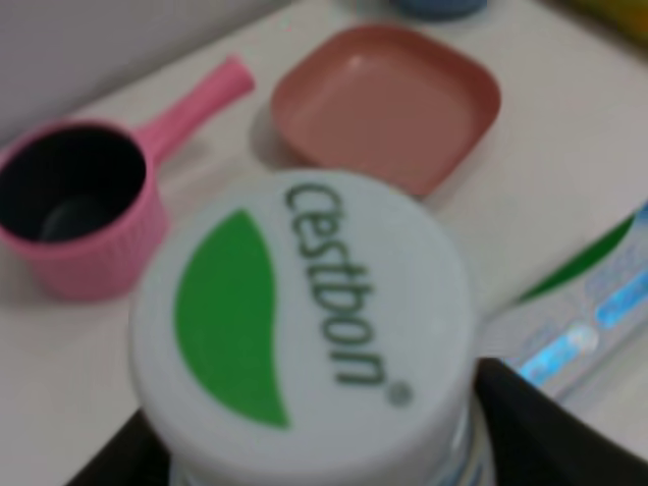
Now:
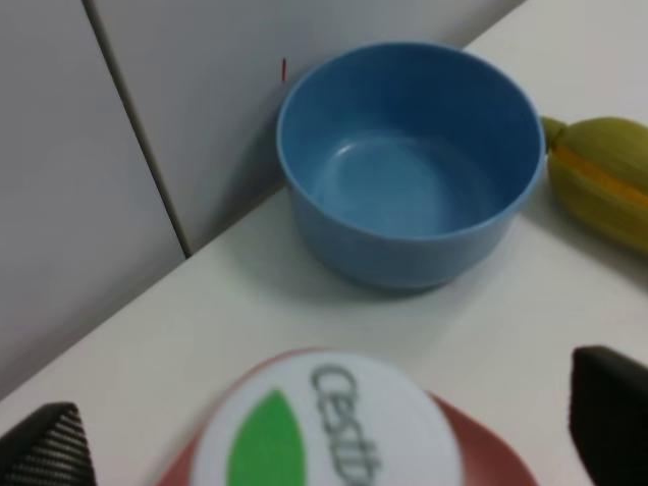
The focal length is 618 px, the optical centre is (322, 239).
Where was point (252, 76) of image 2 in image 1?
out of view
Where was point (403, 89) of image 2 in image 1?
out of view
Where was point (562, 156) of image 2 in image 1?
out of view
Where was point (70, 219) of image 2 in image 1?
out of view
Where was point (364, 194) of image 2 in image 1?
out of view
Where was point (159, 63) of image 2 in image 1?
out of view
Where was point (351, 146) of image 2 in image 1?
out of view
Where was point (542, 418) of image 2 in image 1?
[511, 87]
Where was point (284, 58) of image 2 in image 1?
out of view
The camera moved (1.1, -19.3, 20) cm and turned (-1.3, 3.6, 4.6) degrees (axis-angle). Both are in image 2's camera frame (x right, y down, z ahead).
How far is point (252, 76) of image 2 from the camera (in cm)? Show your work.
In image 1: out of view, so can't triangulate
Estimated depth ≈ 24.9 cm
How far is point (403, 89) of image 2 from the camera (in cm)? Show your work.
In image 1: out of view, so can't triangulate
Estimated depth ≈ 28.7 cm
